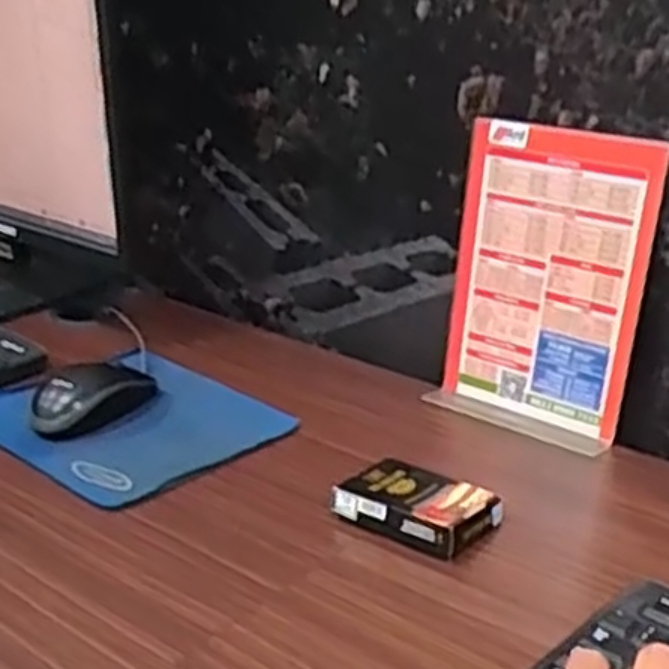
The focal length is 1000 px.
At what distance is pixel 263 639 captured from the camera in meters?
0.526

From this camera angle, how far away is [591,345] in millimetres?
729

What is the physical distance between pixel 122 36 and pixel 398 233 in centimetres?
35.2

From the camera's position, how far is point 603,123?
70.4 centimetres

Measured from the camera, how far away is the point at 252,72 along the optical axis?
36.27 inches

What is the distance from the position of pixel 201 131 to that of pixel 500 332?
37.8cm

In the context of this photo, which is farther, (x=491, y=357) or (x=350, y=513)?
(x=491, y=357)

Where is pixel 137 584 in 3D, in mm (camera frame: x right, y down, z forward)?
(-113, 143, 562)

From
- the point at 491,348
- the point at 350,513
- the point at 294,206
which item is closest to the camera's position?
the point at 350,513

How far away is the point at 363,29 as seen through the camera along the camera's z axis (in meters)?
0.822

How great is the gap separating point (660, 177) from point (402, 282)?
0.249 m

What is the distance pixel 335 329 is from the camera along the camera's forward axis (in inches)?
36.96

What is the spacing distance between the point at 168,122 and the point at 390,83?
27.7 centimetres

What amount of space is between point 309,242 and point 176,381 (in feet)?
0.631

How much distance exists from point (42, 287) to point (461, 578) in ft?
2.010

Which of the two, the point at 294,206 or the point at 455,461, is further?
the point at 294,206

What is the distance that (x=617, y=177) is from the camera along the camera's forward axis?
698 mm

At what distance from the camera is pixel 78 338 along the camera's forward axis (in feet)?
3.078

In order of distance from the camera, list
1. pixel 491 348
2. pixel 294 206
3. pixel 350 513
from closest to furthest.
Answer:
pixel 350 513 → pixel 491 348 → pixel 294 206

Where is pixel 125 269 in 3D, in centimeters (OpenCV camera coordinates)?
(-21.6, -6.5, 105.7)

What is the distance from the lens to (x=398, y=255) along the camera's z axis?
2.804 feet

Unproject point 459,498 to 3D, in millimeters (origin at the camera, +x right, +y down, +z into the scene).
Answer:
(79, 104, 621)

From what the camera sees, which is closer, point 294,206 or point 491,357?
point 491,357
